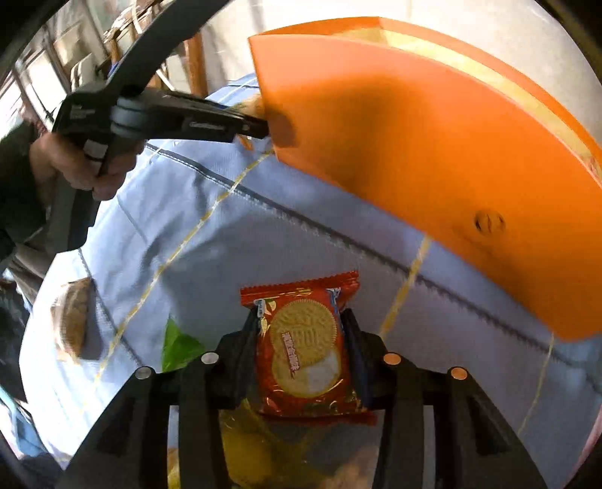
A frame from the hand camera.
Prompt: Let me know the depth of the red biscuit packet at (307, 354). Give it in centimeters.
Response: 9.4cm from the camera.

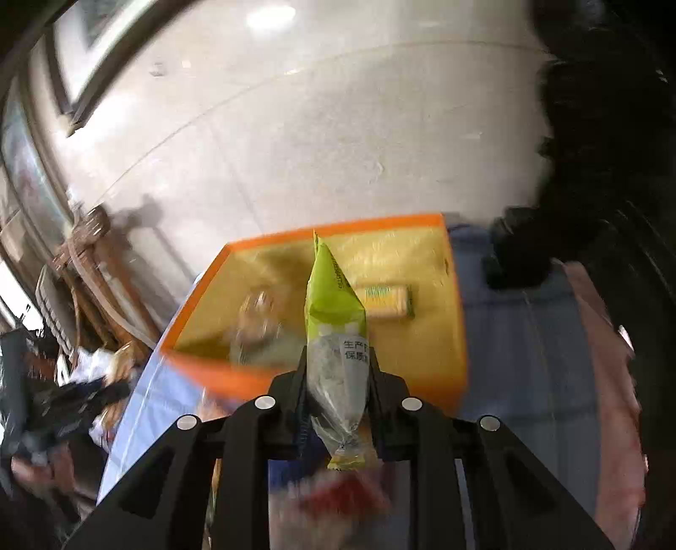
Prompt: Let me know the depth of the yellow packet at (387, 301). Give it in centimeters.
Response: 33.3cm from the camera.

